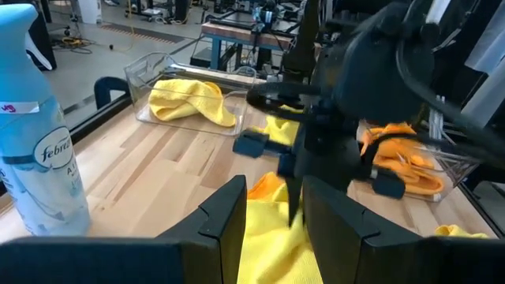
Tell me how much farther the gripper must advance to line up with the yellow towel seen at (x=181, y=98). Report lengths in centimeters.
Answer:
41.1 centimeters
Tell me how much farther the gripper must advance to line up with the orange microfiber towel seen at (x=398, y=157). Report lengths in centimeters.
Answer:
34.3 centimeters
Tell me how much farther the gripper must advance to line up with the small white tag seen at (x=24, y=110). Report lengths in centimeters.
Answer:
10.2 centimeters
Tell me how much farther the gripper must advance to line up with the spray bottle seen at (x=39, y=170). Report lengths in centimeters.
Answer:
10.9 centimeters
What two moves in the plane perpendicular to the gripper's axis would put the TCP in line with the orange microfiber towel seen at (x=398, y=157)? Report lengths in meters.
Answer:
0.259 meters to the right, then 0.129 meters down
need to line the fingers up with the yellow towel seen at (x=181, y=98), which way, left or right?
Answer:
left
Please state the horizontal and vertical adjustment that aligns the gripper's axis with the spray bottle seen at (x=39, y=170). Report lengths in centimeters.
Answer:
20.4 centimeters to the left, then 4.5 centimeters down
